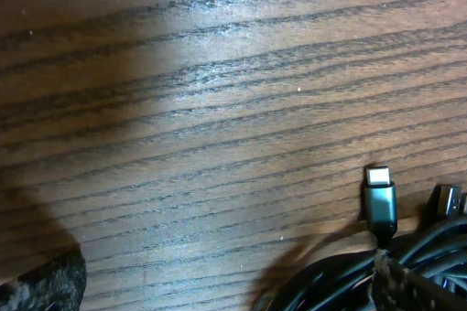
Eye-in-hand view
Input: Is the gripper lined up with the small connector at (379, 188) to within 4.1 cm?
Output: no
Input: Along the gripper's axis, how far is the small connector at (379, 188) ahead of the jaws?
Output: 32 mm
